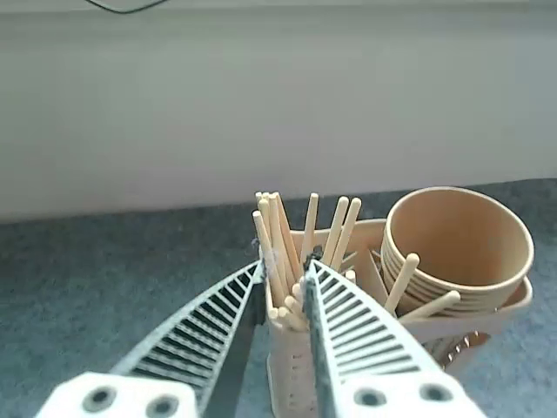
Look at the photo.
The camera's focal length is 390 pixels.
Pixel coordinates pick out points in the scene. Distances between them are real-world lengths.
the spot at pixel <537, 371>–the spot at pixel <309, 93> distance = 332mm.
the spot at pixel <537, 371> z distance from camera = 342mm.
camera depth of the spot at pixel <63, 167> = 438mm.
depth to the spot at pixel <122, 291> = 409mm.
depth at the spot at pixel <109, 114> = 400mm.
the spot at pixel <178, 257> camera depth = 443mm.
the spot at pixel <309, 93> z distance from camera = 409mm.
